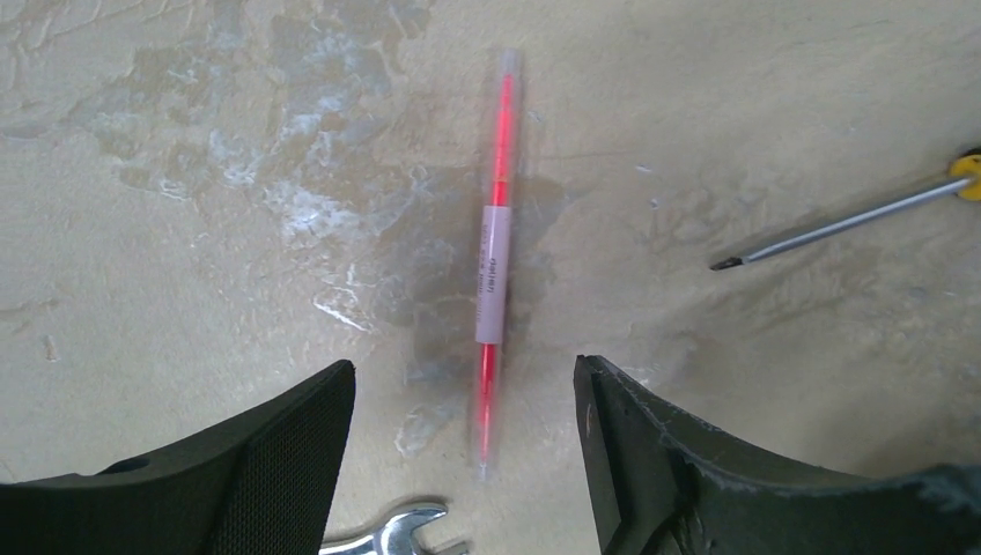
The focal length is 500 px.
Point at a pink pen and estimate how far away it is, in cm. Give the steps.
Location: (495, 230)
Opposite edges: (480, 475), (507, 49)
Span in pixels = √((507 − 480)² + (475 − 49)²) = 427 px
Actual span ≈ 15.8 cm
Distance from the camera = focal length × actual span ÷ span in pixels = 500 × 15.8 ÷ 427 = 18.5 cm
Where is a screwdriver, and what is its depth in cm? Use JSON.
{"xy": [958, 174], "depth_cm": 18.4}
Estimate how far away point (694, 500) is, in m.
0.072
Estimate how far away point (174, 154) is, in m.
0.171
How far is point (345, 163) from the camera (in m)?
0.175
